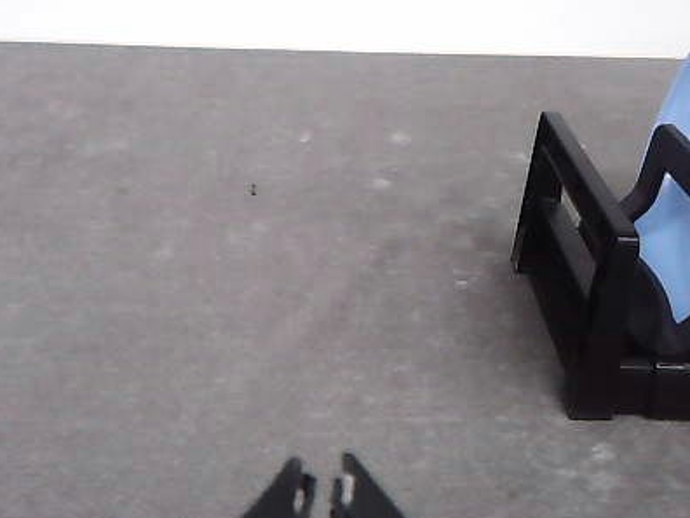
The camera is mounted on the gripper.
(1) What distance separates the surface at (426, 391) from the camera? A rough figure will do.
Solution: 0.32 m.
(2) What's the depth to the surface at (61, 208)? A rough figure will do.
Solution: 0.44 m.
(3) What's the depth of the surface at (25, 259) in this frame? A rough figure will do.
Solution: 0.39 m.
(4) how far away is the surface at (509, 400) from the camera in this shot
A rough figure will do.
Solution: 0.32 m.
(5) How far back from the lens is the surface at (72, 103)? A rough figure will do.
Solution: 0.59 m.
(6) how far away is the surface at (91, 44) from the camera in this shot
A rough figure will do.
Solution: 0.72 m.
